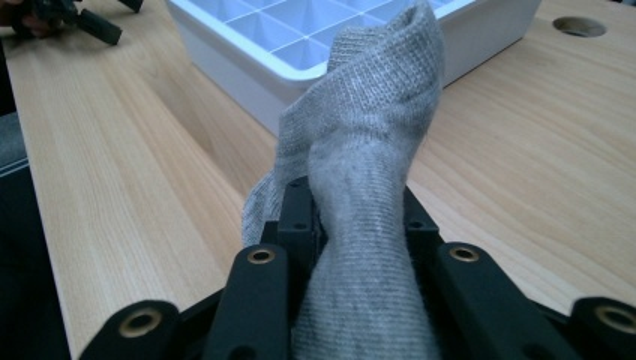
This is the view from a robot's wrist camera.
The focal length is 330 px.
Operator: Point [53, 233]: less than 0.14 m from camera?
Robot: no
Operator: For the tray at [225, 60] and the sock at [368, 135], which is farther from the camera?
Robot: the tray
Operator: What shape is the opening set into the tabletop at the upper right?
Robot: The opening is round.
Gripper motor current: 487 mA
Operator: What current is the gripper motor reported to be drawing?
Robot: The gripper motor is drawing 487 mA.
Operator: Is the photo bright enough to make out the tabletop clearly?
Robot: Yes, it is bright enough
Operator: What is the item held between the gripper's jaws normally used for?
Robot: Wearing on a foot
